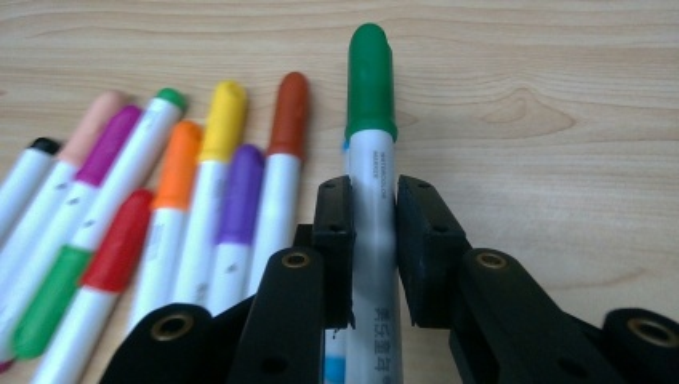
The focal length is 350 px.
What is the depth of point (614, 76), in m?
0.15
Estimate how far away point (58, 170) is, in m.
0.17
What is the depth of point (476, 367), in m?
0.06
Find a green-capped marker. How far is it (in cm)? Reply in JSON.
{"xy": [370, 96], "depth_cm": 11.7}
